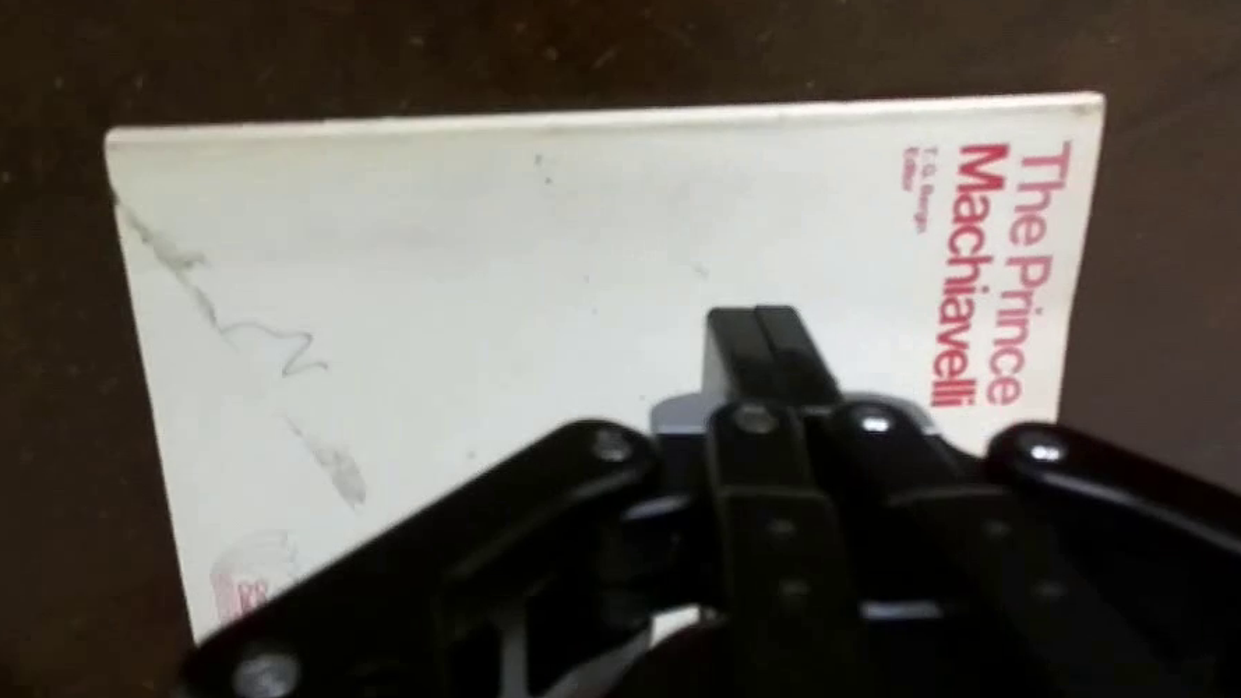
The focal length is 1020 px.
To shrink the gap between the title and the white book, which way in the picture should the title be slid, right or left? Left
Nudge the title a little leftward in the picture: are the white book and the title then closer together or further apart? Closer together
